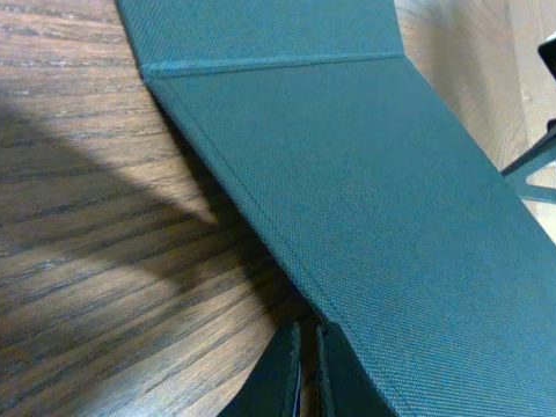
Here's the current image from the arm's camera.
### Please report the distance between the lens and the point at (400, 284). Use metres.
0.118 metres

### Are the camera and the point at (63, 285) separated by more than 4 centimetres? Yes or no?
Yes

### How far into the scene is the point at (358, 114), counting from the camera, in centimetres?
16.0 centimetres

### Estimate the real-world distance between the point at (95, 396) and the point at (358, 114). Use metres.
0.133 metres

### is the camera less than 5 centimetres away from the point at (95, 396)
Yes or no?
No

